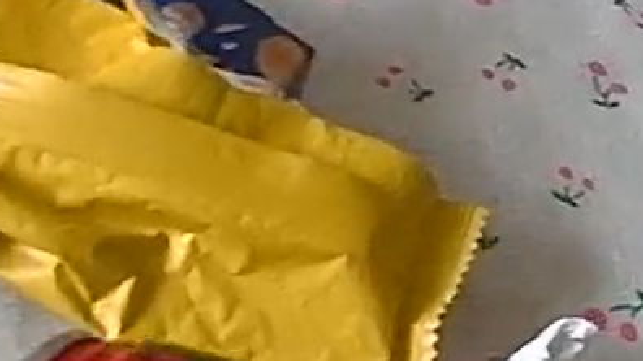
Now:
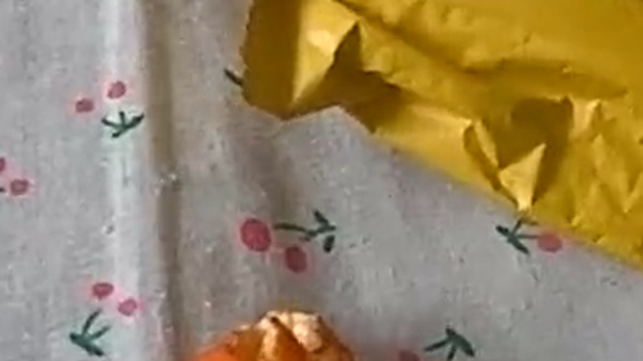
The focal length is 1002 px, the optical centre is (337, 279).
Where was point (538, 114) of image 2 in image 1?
[127, 250]
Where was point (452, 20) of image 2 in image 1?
[43, 164]
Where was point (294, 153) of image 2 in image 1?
out of view
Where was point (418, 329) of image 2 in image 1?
out of view
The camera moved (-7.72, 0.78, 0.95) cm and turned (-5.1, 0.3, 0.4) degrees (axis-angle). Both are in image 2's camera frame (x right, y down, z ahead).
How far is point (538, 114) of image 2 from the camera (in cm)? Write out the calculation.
In image 1: (127, 250)
Lens distortion: small
With the camera's turn undone = (127, 250) rotated by (5.1, -0.3, -0.4) degrees = (120, 162)
Disparity in x = 120 - 538 = -418 px
Pixels from centre = 120 - 337 = -217 px
Depth = (focal length · move right - pixels from centre · move ahead) / disparity = (1002 · (-7.72) - (-217) · 0.95) / (-418) = (-7735.44 - (-206.15)) / (-418) = -7529.29 / (-418) = 18.0 cm
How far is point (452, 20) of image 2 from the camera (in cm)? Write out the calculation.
In image 1: (43, 164)
Lens distortion: too large to triangulate
Depth ≈ 17.1 cm
